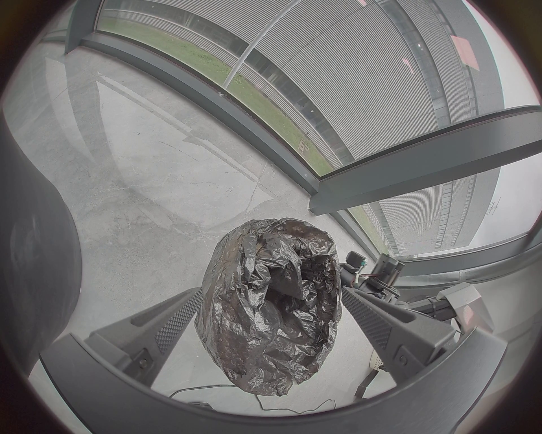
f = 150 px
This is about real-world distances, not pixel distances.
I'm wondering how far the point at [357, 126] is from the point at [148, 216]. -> Around 25.3 in.
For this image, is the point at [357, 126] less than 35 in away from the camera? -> Yep.
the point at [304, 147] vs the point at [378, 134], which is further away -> The point at [304, 147].
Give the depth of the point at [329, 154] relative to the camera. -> Around 20.7 in.
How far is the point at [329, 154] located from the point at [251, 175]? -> Around 12.5 in.
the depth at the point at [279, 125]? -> Around 18.4 in.
